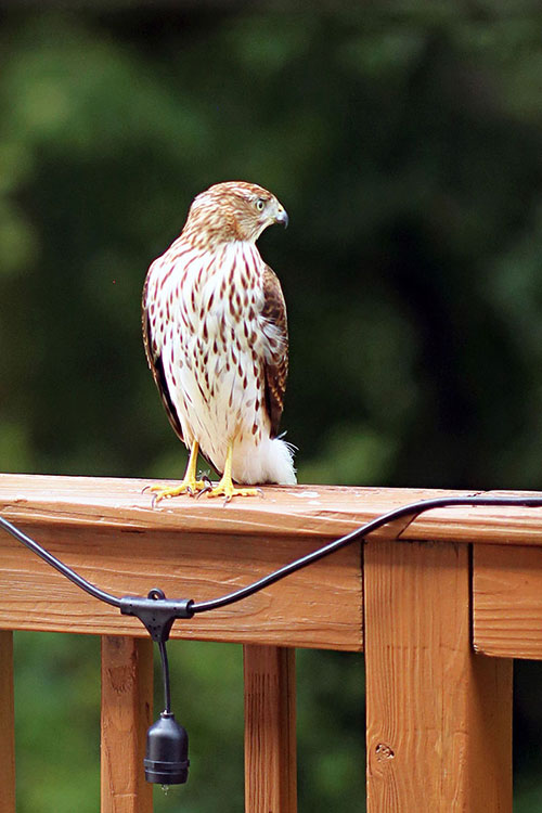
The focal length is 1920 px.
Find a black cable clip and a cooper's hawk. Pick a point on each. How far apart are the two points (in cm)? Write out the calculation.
Black cable clip: at (156, 611), depth ≈ 144.8 cm
Cooper's hawk: at (221, 342), depth ≈ 172.1 cm
Offset across the image ≈ 21.6 cm
Depth offset = 172.1 - 144.8 = 27.3 cm
Distance = sqrt(offset across the image^2 + depth offset^2) = sqrt(21.6^2 + 27.3^2) = 34.8 cm
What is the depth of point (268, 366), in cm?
176.6
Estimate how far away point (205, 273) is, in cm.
169.8
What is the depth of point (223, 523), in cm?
145.8
